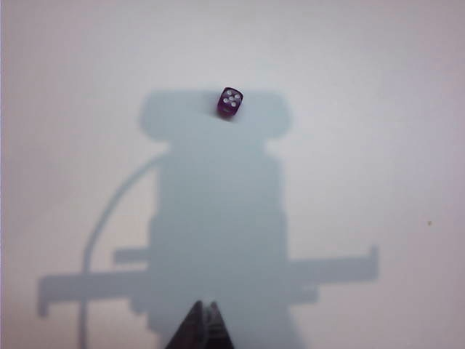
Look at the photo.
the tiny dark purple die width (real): 1.2 cm.
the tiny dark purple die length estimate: 1.9 cm.
